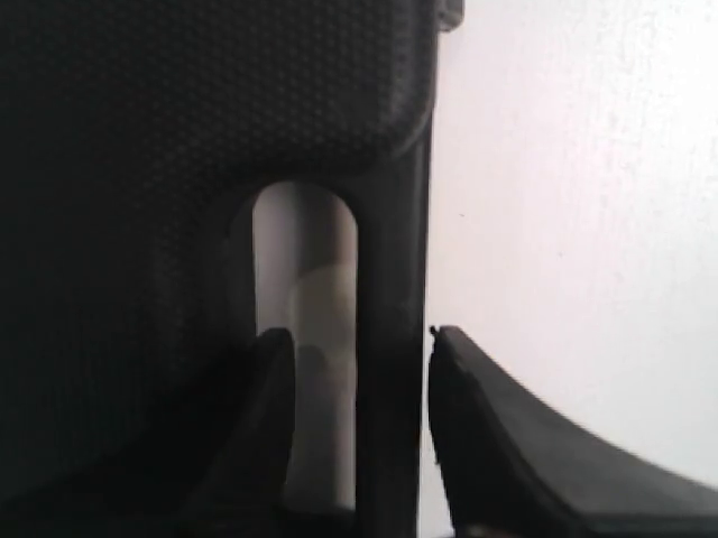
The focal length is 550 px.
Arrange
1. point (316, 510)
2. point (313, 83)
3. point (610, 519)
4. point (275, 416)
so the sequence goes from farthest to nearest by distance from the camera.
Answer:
point (316, 510) → point (275, 416) → point (313, 83) → point (610, 519)

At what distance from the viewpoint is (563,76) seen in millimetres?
127

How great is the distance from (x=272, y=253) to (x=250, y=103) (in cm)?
6.2

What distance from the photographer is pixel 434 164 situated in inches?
5.20

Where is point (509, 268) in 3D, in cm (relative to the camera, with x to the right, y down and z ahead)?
(3.8, 0.6, 13.8)

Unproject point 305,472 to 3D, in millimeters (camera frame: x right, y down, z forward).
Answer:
(-14, 61, 149)

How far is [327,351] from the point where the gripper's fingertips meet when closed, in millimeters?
24

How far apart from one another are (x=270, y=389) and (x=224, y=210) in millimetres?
31

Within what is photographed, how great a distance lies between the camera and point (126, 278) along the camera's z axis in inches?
3.36

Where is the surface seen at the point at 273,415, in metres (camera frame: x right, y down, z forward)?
(-0.015, 0.030, 0.096)

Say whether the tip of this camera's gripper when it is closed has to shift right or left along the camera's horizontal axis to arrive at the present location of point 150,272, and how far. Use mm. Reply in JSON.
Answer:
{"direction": "left", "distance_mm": 33}

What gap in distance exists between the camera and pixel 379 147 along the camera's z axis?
81mm

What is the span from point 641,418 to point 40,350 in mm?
141

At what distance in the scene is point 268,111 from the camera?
0.260 ft

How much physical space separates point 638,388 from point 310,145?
11.5cm

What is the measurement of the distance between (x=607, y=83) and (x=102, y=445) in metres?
0.127

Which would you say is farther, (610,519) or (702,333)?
(702,333)

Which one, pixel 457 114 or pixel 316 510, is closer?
pixel 457 114

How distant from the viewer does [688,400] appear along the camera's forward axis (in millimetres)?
145

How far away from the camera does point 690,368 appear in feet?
0.470

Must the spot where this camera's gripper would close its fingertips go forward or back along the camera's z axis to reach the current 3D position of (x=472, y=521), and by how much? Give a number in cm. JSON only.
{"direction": "back", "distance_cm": 3.1}

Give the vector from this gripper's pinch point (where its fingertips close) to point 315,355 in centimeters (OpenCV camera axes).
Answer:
(-1.2, -0.3, 2.1)

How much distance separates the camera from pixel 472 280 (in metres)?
0.139

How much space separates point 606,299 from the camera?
0.139 meters

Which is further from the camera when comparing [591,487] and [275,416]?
[275,416]

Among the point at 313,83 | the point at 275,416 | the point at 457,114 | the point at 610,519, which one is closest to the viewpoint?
the point at 610,519
